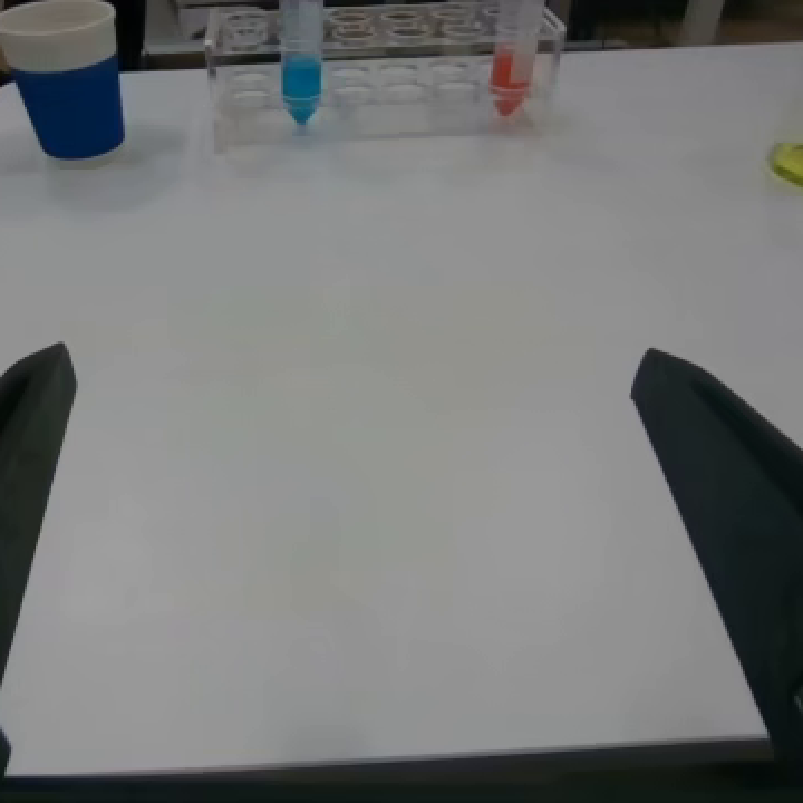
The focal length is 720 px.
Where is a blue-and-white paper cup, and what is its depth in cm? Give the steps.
Location: (74, 99)
Edges: (19, 86), (117, 78)
Apparent span = sqrt((117 - 19)**2 + (86 - 78)**2) = 98 px
True span ~ 6.3 cm
Depth = focal length * true span / apparent span = 720 * 6.3 / 98 = 46.3 cm
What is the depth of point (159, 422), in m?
0.319
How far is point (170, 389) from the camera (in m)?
0.334
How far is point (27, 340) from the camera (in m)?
0.364
